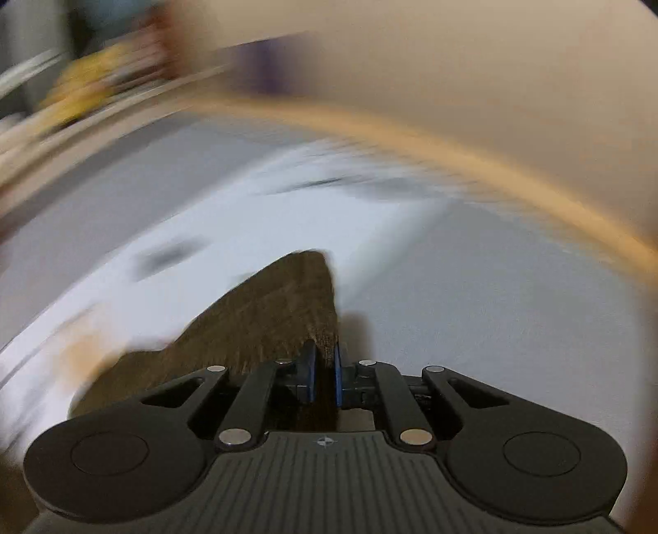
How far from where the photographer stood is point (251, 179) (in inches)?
19.91

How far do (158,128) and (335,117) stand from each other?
0.717 meters

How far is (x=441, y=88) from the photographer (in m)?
0.701

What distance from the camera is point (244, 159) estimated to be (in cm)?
57.1

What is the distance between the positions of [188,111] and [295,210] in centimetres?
92.6

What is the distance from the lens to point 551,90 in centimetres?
49.0

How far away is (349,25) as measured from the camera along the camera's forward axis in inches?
28.92

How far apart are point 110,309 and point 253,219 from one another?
23.3cm

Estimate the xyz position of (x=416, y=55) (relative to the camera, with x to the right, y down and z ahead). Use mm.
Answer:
(257, -624, 682)

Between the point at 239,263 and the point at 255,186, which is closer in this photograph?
the point at 239,263

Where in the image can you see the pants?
(279, 311)

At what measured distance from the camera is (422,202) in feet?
1.368

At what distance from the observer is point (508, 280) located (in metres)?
0.306

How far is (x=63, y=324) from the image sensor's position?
12.18 inches

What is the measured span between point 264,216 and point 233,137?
386 mm

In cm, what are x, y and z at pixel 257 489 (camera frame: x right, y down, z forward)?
(-1.2, 3.6, 4.2)

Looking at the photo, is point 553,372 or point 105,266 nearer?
point 553,372

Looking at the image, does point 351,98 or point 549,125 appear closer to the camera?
point 549,125
